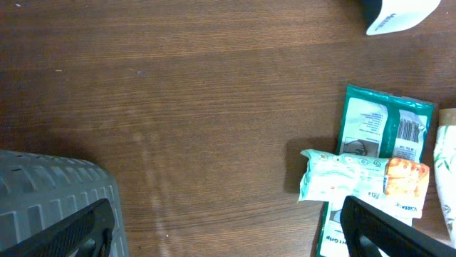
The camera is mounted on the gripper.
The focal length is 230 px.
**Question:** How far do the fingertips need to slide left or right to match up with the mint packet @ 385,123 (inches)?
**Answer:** It comes to 9.5 inches to the right.

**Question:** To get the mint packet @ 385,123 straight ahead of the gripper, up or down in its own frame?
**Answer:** Go down.

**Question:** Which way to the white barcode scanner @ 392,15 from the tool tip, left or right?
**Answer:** Pretty sure it's right.

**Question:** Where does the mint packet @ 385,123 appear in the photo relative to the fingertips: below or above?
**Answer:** The mint packet @ 385,123 appears above the fingertips in the photo.

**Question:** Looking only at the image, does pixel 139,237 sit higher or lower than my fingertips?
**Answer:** In the image, pixel 139,237 appears lower than the fingertips.

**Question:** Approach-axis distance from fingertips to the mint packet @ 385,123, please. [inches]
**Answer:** Around 9.9 inches to go.

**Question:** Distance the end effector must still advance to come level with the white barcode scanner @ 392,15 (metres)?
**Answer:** Approx. 0.310 metres.

